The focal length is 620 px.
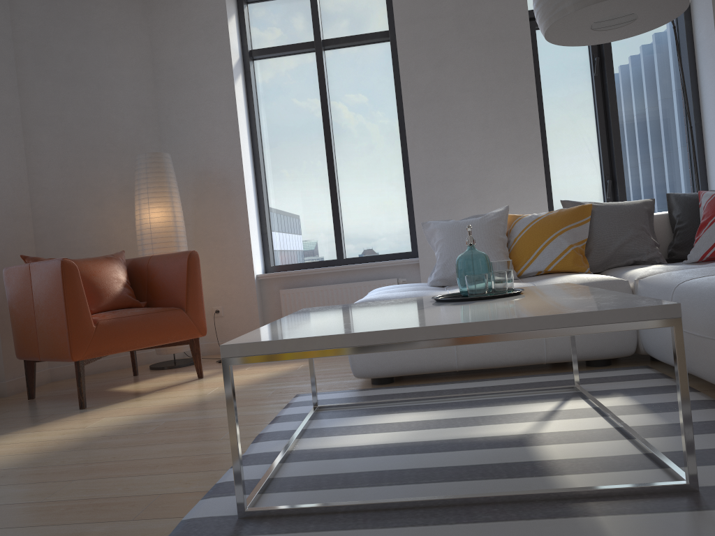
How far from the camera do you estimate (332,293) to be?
16.0 feet

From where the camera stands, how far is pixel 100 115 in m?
4.67

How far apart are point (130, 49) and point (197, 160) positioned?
998 mm

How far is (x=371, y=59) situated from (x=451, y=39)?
0.80 m

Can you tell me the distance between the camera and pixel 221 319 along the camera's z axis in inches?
194

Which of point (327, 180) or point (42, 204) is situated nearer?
point (42, 204)

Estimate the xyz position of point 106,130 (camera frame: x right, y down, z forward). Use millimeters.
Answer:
(-1903, -1040, 4695)

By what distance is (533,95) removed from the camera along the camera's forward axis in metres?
4.65

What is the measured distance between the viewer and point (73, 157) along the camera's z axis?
4.54 meters

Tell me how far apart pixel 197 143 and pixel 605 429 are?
3920 mm

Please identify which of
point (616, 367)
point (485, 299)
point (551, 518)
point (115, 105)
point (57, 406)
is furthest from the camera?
point (115, 105)

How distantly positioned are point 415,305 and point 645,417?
2.73 feet

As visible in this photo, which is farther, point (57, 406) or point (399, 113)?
point (399, 113)

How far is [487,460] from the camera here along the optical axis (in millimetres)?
1764

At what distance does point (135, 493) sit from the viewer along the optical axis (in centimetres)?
184

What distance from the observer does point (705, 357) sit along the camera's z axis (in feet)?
7.07

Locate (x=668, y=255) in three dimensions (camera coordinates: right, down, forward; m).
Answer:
(1.78, -0.07, 3.55)

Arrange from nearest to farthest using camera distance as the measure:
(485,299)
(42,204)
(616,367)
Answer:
(485,299), (616,367), (42,204)

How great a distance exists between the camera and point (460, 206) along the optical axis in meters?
4.72

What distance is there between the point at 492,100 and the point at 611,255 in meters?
1.76

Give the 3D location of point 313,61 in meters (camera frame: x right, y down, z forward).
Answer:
(-0.38, -1.77, 5.28)

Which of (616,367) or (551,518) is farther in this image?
(616,367)

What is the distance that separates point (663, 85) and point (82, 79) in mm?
4530
